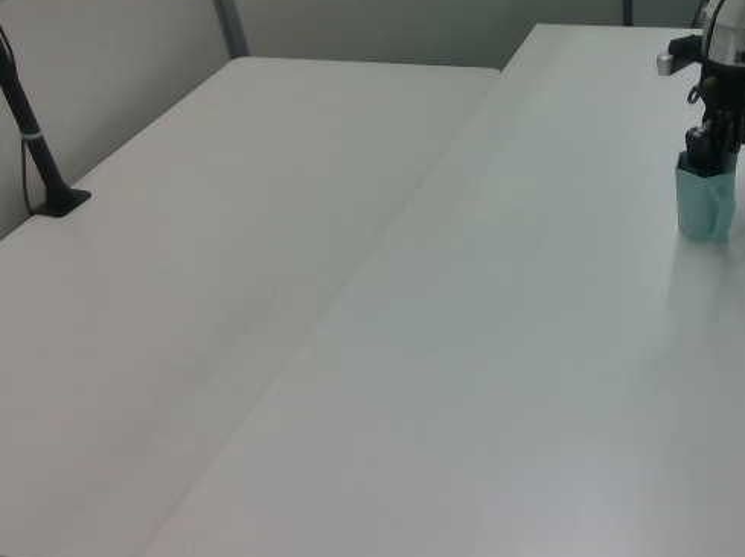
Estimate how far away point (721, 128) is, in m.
1.180
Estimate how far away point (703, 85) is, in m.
1.164
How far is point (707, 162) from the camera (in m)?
1.191
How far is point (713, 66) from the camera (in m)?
1.141
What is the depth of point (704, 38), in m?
1.125
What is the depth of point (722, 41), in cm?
109.8
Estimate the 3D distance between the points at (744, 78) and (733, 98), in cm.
2.8
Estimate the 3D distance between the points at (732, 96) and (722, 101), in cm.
1.2
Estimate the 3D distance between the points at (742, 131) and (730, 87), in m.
0.098
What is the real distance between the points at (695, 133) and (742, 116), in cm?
7.6
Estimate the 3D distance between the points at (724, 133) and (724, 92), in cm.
6.3
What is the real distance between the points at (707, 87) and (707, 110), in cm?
2.9
